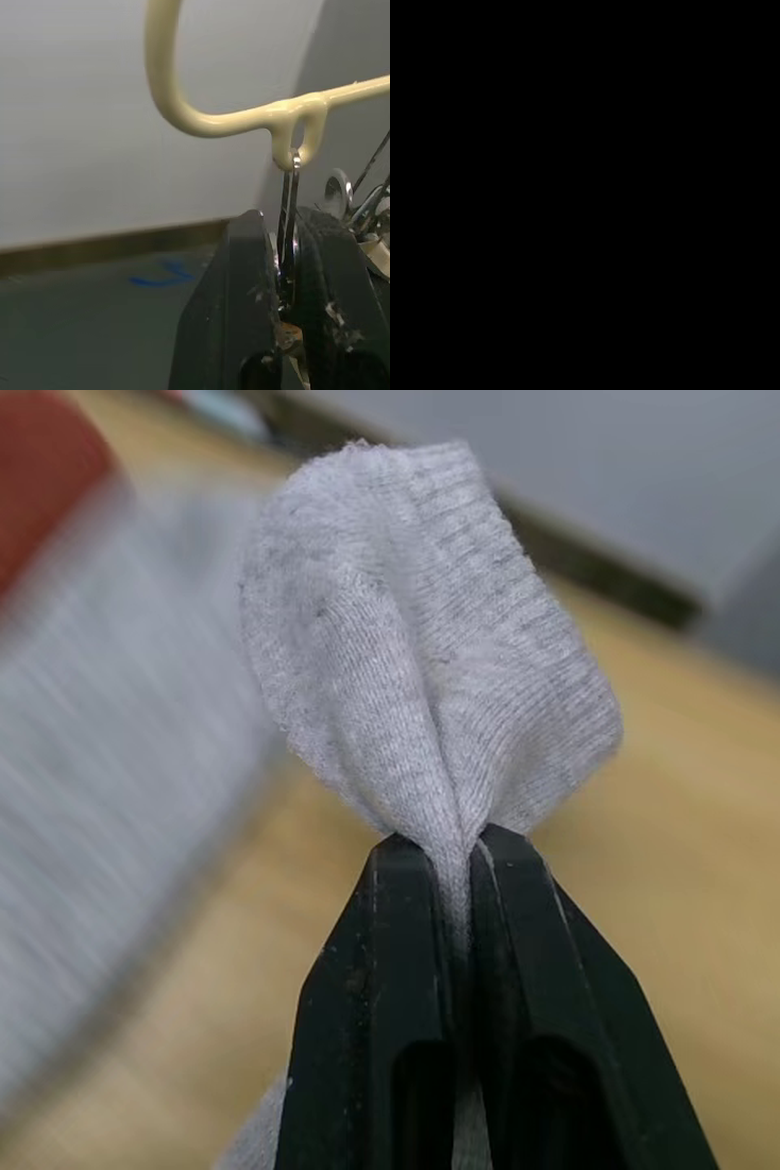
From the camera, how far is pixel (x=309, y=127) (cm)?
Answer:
9.1 centimeters.
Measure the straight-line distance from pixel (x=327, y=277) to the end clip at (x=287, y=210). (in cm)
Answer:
2.7 centimeters.
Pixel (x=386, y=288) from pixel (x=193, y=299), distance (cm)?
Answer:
3.4 centimeters.
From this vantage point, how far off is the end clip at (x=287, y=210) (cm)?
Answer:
9.3 centimeters.
